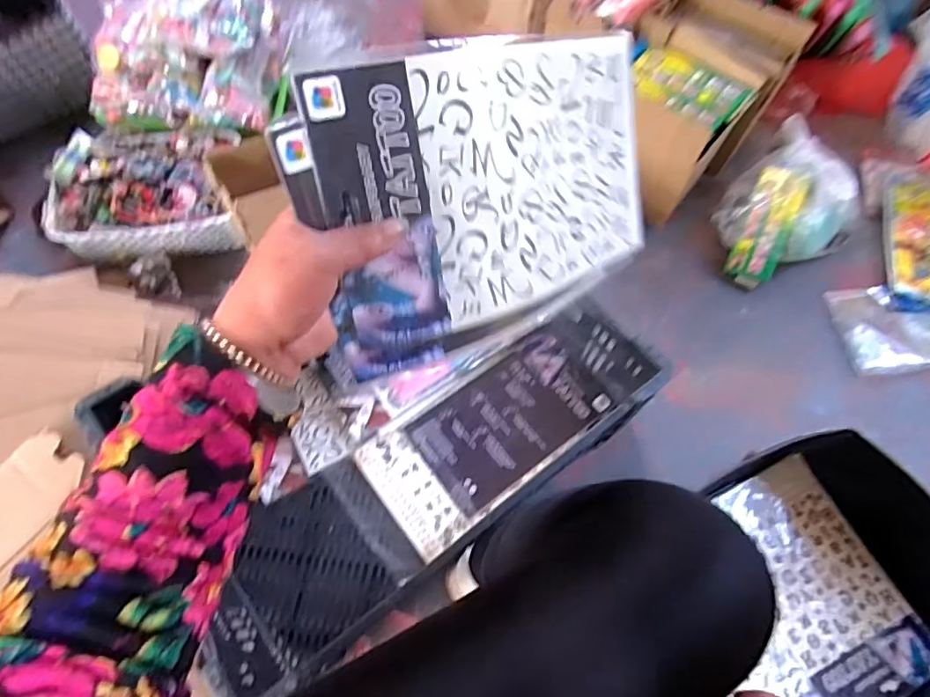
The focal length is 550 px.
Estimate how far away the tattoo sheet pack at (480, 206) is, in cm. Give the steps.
Edge pixels: (280, 178), (639, 180)
Physical size ≈ 24.2 cm
Size in the image = √((639 − 280)² + (180 − 178)²) = 359 px
Depth = focal length × physical size / size in the image = 550 × 24.2 / 359 = 37.1 cm
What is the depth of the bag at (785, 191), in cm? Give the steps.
Edge pixels: (839, 155), (724, 272)
Physical size ≈ 27.5 cm
Size in the image = √((839 − 724)² + (272 − 155)²) = 164 px
Depth = focal length × physical size / size in the image = 550 × 27.5 / 164 = 92.2 cm
